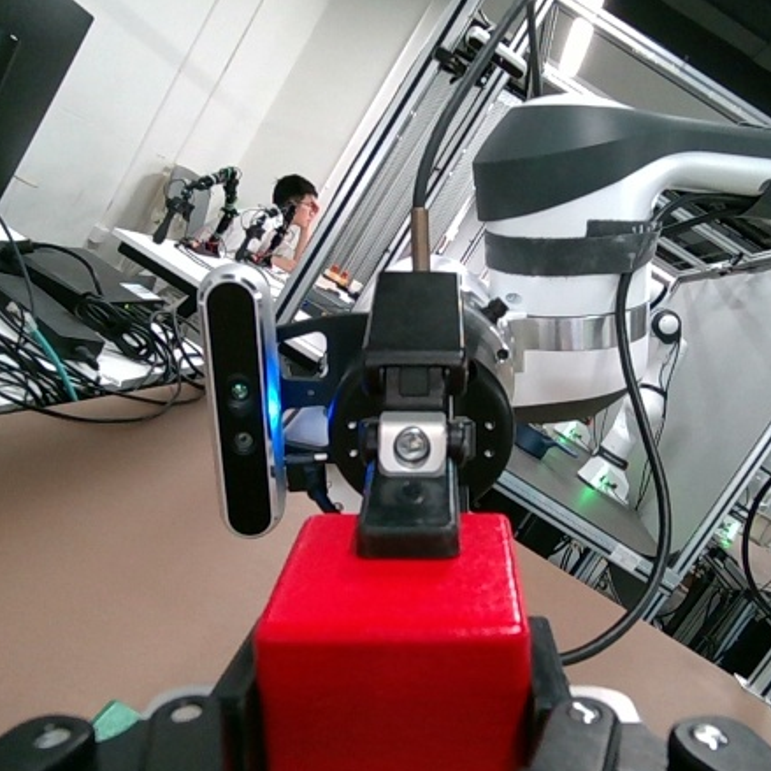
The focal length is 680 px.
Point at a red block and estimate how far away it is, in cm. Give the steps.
Location: (390, 659)
Edge pixels: (257, 661), (529, 661)
Apparent size = 529 − 257 = 272 px
True size ≈ 4.7 cm
Depth = focal length × true size / apparent size = 680 × 4.7 / 272 = 11.8 cm
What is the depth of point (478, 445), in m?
0.255
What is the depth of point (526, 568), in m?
1.217
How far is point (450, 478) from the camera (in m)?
0.153
